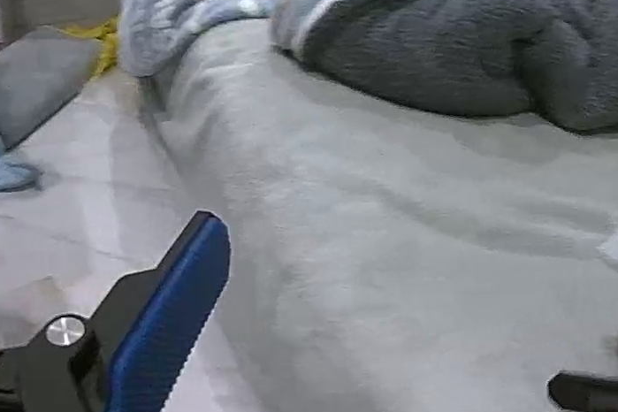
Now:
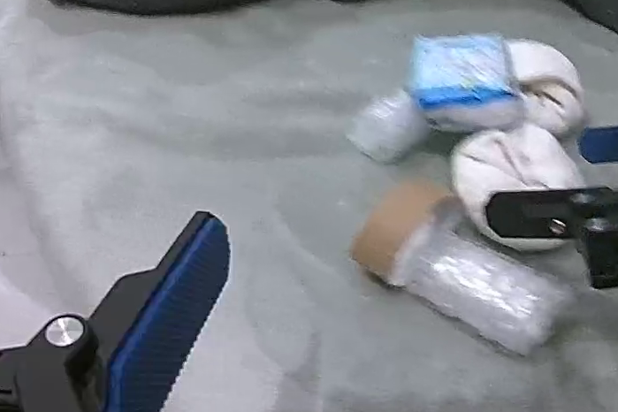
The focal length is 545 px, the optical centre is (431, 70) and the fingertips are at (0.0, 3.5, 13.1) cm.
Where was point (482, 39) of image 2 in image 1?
out of view
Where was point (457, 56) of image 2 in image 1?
out of view
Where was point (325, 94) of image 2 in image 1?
[576, 209]
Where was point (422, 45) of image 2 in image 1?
out of view
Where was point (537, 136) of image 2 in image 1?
out of view
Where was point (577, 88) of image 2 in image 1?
out of view
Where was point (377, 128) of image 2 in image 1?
out of view
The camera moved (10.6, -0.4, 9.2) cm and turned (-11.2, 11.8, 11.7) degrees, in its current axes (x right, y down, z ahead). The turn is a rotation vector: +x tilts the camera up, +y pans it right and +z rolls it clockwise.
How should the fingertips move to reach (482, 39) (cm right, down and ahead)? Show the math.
In image 1: out of view, so can't triangulate
Depth ≈ 32.9 cm
Right of the camera = (x - centre x) × depth / focal length = (482 - 431) × 32.9 / 545 = 3.1 cm
Down from the camera = (y - centre y) × depth / focal length = (39 - 70) × 32.9 / 545 = -1.9 cm
Offset = (right, down, depth) - fingertips = (3.1, -1.9, 32.9) - (0.0, 3.5, 13.1) = (3.1, -5.4, 19.8) cm
Between the fingers? no
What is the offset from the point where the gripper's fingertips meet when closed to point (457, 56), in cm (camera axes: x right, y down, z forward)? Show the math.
In image 1: out of view, so can't triangulate
Depth ≈ 31.4 cm
Right of the camera = (x - centre x) × depth / focal length = (457 - 431) × 31.4 / 545 = 1.5 cm
Down from the camera = (y - centre y) × depth / focal length = (56 - 70) × 31.4 / 545 = -0.8 cm
Offset = (right, down, depth) - fingertips = (1.5, -0.8, 31.4) - (0.0, 3.5, 13.1) = (1.5, -4.3, 18.3) cm
Between the fingers? no
